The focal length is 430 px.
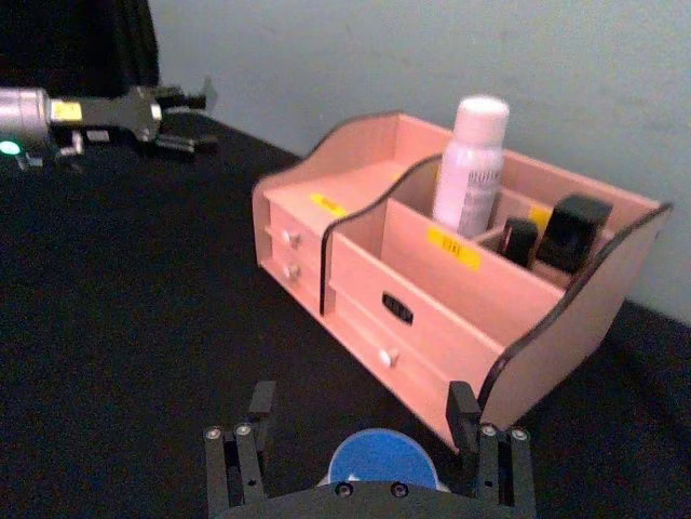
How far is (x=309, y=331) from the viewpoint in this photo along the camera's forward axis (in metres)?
0.371

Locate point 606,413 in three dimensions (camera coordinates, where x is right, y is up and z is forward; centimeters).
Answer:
(19.2, -11.2, 30.7)

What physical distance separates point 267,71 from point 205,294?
47.0 centimetres

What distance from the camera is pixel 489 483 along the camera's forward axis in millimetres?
119

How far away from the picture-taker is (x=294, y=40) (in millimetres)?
646

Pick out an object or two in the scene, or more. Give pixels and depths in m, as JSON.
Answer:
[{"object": "blue cap", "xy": [380, 464], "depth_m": 0.231}]

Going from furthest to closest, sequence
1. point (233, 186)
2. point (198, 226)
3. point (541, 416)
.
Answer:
1. point (233, 186)
2. point (198, 226)
3. point (541, 416)

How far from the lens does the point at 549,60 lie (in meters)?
0.409

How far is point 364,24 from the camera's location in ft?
1.788

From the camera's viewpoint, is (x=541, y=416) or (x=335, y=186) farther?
(x=335, y=186)

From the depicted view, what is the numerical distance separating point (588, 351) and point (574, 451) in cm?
9.7

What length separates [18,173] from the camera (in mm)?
614

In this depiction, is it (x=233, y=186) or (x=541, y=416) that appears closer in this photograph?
(x=541, y=416)

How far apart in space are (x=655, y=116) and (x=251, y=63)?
612 millimetres

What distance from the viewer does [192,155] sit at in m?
0.421

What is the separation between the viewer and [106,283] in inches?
16.21

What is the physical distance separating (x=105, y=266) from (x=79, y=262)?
3.1 centimetres

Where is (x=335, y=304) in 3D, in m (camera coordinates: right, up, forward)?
(-0.007, -0.039, 0.377)
